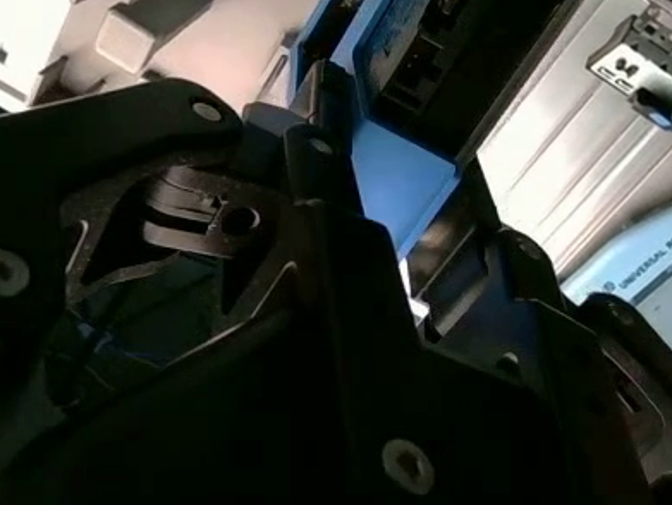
Nearer to camera: the spot at (439, 179), or the spot at (626, 342)?
=> The spot at (626, 342)
Nearer to camera: the spot at (131, 492), or the spot at (181, 109)?
=> The spot at (131, 492)
Nearer to camera: the spot at (176, 330), or the spot at (50, 167)?
=> The spot at (50, 167)
Could you estimate how far the spot at (31, 78) is from the camera, in cm?
=> 53.6 cm
Please compute the straight-line distance between the spot at (50, 167) and the spot at (181, 109). In cm, please.
=> 2.6 cm
how far apart the spot at (31, 78) and the spot at (439, 179)
In cm, please.
=> 49.3 cm
